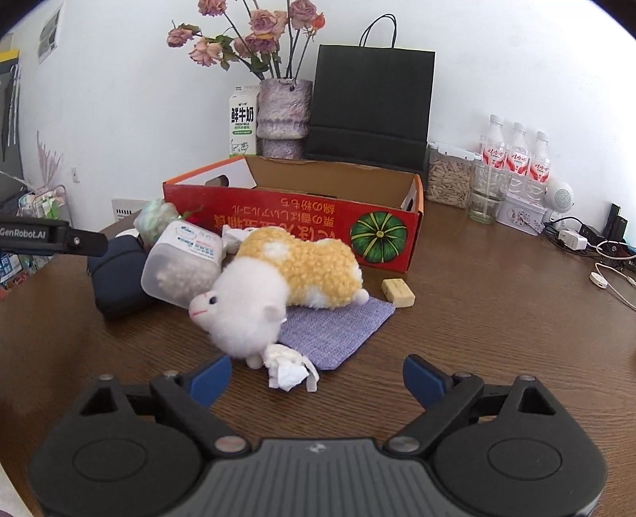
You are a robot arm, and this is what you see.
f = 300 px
**Tell me which of the purple cloth near (338, 330) and the crumpled tissue near (287, 367) is more distant from the lens.**
The purple cloth sits farther back.

**Camera distance of the plush sheep near (278, 286)?**
I'd estimate 0.197 meters.

**distance camera the seed jar near (449, 179)**
Depth: 0.538 meters.

**What is the direct line distance between the purple cloth near (338, 330) and the crumpled tissue near (287, 367)?**
Just about 0.068 meters.

**Please tell me the depth of the white plastic bottle near (183, 266) as seen from the camera.**
Estimated at 0.212 meters.

